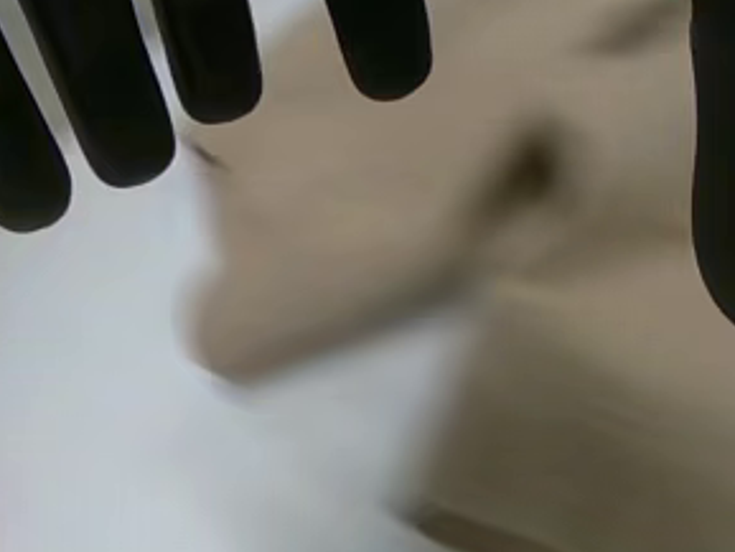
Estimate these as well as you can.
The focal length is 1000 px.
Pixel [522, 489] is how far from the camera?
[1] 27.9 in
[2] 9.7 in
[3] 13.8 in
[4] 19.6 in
[2] 9.7 in
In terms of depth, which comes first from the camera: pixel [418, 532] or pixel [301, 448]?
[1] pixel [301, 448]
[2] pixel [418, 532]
[2] pixel [418, 532]
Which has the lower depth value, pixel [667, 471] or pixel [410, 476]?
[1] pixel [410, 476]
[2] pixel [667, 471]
[2] pixel [667, 471]
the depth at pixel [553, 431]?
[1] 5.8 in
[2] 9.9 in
[2] 9.9 in
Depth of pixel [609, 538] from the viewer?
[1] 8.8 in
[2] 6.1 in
[1] 8.8 in
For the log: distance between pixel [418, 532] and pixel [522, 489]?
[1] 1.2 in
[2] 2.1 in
[1] 1.2 in
